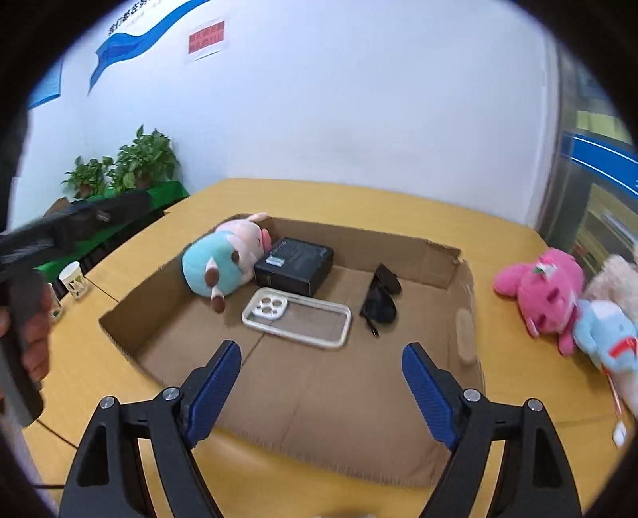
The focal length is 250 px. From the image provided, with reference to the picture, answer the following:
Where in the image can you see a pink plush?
(542, 289)

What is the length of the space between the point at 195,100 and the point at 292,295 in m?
1.13

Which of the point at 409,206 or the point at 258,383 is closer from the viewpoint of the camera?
the point at 258,383

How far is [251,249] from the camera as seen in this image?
387 millimetres

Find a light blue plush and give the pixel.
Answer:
[606, 335]

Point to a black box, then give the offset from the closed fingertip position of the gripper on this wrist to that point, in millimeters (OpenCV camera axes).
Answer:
(295, 263), offset (-41, -55, 258)

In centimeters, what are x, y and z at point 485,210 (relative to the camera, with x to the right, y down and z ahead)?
(63.7, -24.9, 76.3)

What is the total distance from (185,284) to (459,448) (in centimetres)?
42.8

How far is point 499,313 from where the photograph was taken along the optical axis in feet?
1.17

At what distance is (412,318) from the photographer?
35.3 cm

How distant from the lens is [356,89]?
2.205 feet

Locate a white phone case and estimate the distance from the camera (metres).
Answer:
[297, 317], 0.357 metres

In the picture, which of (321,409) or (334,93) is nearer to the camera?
(321,409)

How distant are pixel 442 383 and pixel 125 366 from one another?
15.92 inches

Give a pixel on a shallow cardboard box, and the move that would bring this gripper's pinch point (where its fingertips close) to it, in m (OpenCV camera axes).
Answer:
[439,255], offset (0.202, -0.070, 0.254)

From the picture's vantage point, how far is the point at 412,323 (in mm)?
344

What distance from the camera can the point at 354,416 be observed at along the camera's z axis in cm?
23.7

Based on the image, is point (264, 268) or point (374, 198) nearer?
point (264, 268)

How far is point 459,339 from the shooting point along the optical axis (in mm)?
236

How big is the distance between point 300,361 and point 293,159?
849 mm

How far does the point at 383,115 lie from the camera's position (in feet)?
2.31

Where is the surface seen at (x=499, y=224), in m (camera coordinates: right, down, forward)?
(0.628, -0.179, 0.681)
